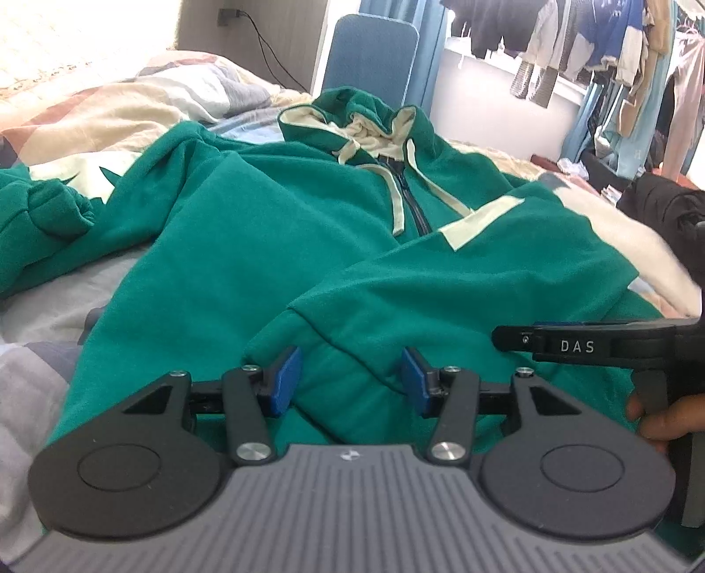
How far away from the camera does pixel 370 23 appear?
1.182 m

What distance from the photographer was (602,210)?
521 mm

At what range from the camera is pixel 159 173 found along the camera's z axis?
279 millimetres

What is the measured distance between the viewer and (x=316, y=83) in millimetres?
1398

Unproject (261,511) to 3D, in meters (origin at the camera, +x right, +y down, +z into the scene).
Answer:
(-0.015, 0.039, 0.044)

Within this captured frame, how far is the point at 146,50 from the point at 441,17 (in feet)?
6.440

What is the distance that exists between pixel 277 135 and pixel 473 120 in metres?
2.228

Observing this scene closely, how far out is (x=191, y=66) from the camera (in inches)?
19.45

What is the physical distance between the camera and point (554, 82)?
56.92 inches

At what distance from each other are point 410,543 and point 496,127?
2.791 metres

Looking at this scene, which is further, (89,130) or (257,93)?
(257,93)

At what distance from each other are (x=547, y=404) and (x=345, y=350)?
3.56 inches

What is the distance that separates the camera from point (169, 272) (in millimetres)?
175

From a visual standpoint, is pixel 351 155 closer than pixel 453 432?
No

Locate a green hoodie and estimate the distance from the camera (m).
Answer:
[247, 229], 0.230 m

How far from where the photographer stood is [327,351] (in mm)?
146

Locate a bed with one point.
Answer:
(39, 318)

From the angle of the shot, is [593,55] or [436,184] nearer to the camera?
[436,184]

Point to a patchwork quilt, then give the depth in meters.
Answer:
(131, 105), 0.376 meters

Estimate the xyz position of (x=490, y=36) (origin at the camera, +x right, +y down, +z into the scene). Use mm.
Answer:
(628, -1117, 1130)
